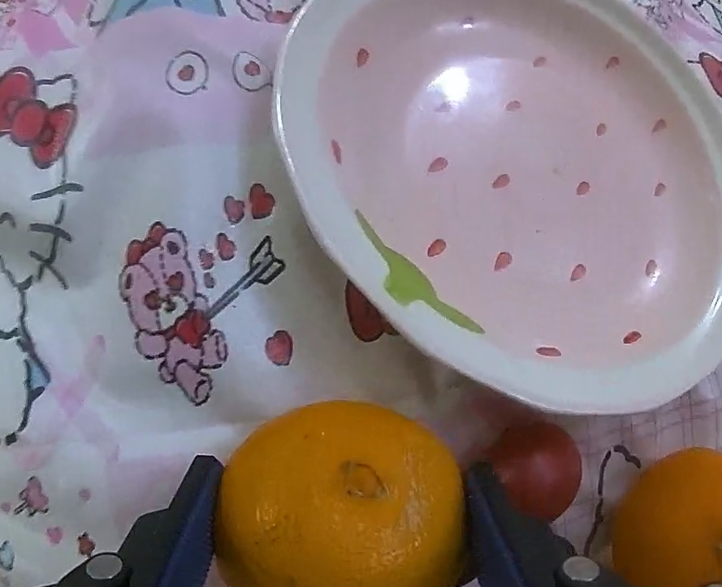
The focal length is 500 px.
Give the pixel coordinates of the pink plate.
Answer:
(304, 148)

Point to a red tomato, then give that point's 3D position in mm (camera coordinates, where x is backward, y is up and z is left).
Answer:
[538,470], at (-133, -50, -52)

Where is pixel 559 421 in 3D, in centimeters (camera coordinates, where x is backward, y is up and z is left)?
(-15.8, -4.3, -6.8)

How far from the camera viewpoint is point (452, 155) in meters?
0.177

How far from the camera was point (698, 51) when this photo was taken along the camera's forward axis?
204 mm

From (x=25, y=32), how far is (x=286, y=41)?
0.348 ft

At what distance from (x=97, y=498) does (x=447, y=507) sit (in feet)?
0.323

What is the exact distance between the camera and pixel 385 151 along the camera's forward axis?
0.558ft

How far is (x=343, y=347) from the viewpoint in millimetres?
146

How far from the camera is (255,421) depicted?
139mm

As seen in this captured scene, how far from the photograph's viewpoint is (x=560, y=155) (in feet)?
0.611

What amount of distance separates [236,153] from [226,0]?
75 mm

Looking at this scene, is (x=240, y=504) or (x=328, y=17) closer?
(x=240, y=504)

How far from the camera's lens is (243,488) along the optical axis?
0.096 m

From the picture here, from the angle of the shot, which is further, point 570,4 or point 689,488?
point 570,4

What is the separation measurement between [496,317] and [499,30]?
132 mm

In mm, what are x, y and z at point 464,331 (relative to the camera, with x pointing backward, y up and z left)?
(-139, -10, -29)

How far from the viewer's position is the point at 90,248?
13.6 centimetres

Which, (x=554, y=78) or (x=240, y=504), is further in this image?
(x=554, y=78)
